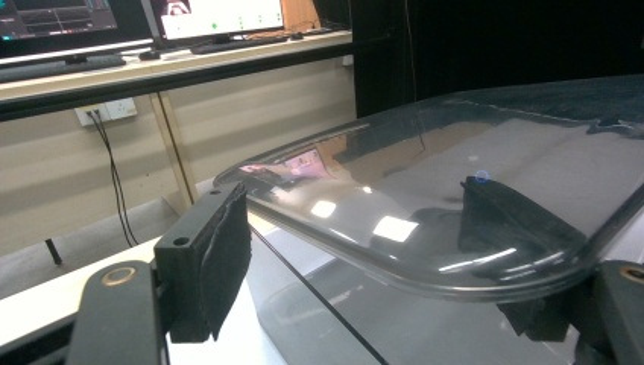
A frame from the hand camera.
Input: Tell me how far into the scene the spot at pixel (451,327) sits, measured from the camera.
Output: 20.5 centimetres.
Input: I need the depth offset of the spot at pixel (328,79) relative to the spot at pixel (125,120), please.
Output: 50.0 centimetres.
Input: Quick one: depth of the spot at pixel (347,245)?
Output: 9.9 centimetres.
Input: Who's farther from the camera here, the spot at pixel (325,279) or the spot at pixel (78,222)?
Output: The spot at pixel (78,222).
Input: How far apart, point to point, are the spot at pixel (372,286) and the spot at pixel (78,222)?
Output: 130.0 centimetres.
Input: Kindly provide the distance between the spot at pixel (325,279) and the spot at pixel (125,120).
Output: 118.4 centimetres.
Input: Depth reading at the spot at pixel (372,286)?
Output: 24.1 centimetres.
